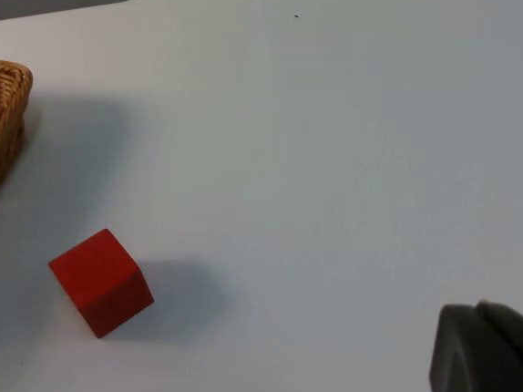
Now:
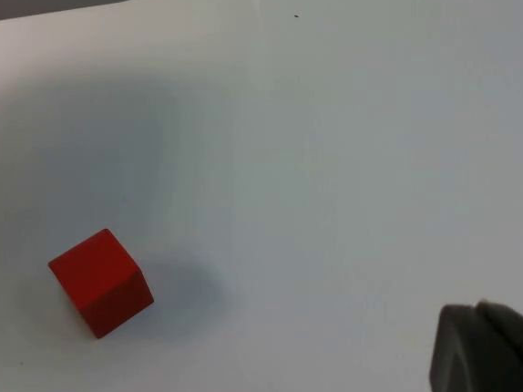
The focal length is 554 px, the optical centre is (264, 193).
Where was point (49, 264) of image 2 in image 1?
[49, 264]
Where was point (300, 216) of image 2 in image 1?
[301, 215]
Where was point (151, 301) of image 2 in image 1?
[151, 300]
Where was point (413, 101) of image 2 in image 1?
[414, 100]
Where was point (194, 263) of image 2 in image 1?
[195, 263]
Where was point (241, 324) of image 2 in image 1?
[243, 323]
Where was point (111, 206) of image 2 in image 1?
[111, 206]
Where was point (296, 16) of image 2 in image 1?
[296, 16]
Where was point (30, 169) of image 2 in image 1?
[30, 168]
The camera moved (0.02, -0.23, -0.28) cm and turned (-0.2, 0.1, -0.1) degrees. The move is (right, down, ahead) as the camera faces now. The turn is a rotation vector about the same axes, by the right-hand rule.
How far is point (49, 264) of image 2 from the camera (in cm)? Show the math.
Match in image 1: (49, 264)
Lens distortion: small
With the camera's turn undone = (49, 264) rotated by (0.2, -0.1, 0.1) degrees = (48, 262)
Disparity in y = 262 - 264 = -2 px, too small to triangulate
Depth by eye ~ 40.5 cm
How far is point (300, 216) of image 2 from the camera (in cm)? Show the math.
Match in image 1: (301, 215)
Lens distortion: small
With the camera's turn undone = (301, 215) rotated by (0.2, -0.1, 0.1) degrees = (300, 213)
Disparity in y = 213 - 216 = -3 px, too small to triangulate
Depth by eye ~ 48.4 cm
